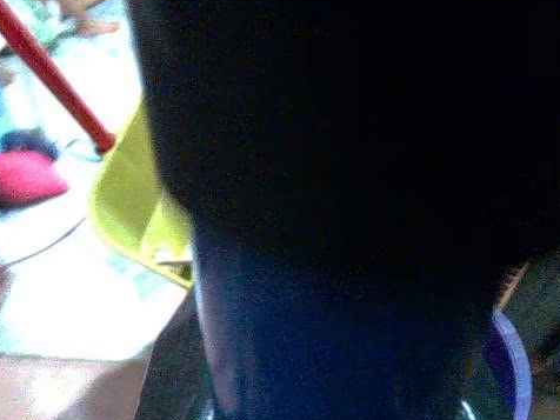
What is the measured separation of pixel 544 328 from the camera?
778mm

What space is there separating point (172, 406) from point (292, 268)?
29mm

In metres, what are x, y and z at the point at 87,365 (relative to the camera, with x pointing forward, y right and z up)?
(0.847, -0.352, -0.284)

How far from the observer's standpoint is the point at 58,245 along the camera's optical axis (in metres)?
1.026

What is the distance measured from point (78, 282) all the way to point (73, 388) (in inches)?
8.77

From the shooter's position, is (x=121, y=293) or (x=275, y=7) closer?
(x=275, y=7)

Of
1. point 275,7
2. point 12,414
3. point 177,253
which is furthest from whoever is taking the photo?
point 12,414

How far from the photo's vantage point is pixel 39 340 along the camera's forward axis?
0.874 meters

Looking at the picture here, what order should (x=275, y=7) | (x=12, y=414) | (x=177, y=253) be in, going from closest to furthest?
(x=275, y=7) → (x=177, y=253) → (x=12, y=414)

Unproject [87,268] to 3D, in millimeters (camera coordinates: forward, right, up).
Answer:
(985, -410, -125)

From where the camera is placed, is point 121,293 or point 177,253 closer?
point 177,253

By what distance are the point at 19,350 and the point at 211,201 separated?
0.991 meters

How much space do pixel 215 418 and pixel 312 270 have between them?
0.086 ft

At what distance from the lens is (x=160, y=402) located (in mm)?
56

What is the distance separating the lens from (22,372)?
0.836 m

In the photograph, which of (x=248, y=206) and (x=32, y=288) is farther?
(x=32, y=288)

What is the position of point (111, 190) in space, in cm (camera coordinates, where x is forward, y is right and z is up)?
(45.2, -16.5, 1.9)

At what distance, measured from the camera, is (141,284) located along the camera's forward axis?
959mm

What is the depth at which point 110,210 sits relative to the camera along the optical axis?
453mm

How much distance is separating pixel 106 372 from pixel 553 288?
2.438 ft

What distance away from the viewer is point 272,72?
3.3 cm

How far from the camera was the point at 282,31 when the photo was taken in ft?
0.105
